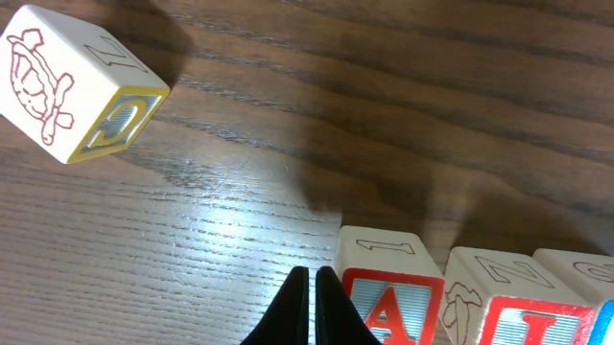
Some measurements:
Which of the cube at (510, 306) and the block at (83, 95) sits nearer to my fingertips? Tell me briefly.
Nearer: the cube
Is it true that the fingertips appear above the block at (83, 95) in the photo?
No
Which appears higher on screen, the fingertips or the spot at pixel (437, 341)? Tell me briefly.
In the frame, the fingertips appear higher than the spot at pixel (437, 341).
